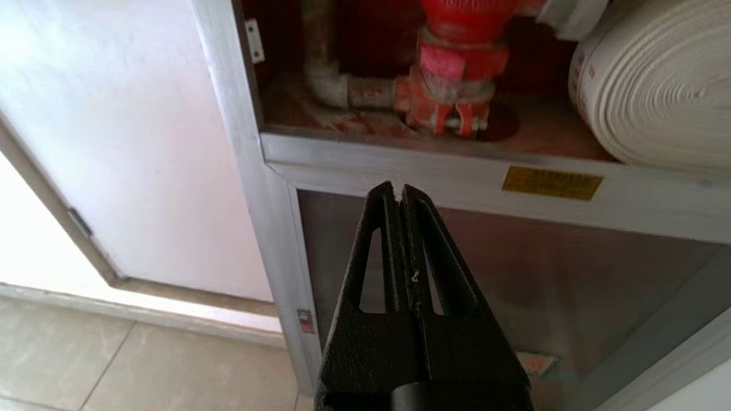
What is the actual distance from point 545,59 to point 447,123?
0.166m

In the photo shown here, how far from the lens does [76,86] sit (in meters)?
0.681

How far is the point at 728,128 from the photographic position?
14.75 inches

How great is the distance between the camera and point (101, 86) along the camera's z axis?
67.2 cm

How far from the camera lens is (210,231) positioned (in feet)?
3.010

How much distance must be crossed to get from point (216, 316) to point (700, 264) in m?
1.132

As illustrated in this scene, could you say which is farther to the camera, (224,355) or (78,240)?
(224,355)

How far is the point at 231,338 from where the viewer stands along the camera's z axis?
1231 mm

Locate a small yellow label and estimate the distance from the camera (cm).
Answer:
(552, 182), 39.1 cm

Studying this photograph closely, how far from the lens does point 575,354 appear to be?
2.080ft

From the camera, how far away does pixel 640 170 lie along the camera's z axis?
37.8 cm

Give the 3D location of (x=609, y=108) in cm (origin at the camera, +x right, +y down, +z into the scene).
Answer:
(22.6, -9.1, 36.6)

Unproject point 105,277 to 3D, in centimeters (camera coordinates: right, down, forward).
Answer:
(-75.2, 20.9, 112.9)

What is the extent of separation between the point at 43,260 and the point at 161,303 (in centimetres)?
34.1

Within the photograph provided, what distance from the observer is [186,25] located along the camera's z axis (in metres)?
0.565

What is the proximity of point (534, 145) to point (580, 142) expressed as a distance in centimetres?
5.2

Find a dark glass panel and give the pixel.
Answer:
(520, 279)

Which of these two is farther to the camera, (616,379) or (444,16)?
(616,379)

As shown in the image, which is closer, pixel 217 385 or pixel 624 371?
pixel 624 371
